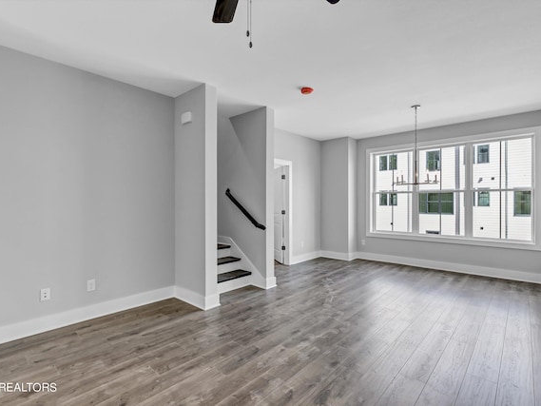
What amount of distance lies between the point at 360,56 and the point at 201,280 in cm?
308

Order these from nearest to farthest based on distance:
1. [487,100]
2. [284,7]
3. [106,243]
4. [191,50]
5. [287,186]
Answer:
[284,7] < [191,50] < [106,243] < [487,100] < [287,186]

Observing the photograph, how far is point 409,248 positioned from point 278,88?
4202 millimetres

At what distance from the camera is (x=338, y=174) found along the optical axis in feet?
21.0

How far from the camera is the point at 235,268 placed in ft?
15.5

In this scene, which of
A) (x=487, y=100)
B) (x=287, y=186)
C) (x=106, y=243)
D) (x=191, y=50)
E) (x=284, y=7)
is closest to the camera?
(x=284, y=7)

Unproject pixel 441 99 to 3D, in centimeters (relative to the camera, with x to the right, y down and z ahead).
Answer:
(242, -146, 401)

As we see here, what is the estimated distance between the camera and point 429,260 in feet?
18.2

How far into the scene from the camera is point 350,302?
3.67 metres

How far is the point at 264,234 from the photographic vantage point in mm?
4389

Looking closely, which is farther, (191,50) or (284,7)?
(191,50)

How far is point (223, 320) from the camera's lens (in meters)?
3.14

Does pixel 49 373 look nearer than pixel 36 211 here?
Yes

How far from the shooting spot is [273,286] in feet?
14.4

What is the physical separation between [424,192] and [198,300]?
475 centimetres

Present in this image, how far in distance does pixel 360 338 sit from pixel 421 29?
2797 mm

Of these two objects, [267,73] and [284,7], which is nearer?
[284,7]

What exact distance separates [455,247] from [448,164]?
156 cm

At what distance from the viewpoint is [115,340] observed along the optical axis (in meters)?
2.70

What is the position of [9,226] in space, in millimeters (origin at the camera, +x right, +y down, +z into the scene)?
(-2418, 219, 2702)

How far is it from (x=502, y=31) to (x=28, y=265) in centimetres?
478

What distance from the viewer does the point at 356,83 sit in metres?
3.48

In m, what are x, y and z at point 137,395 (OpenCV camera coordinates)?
(-0.88, 1.28, 1.93)
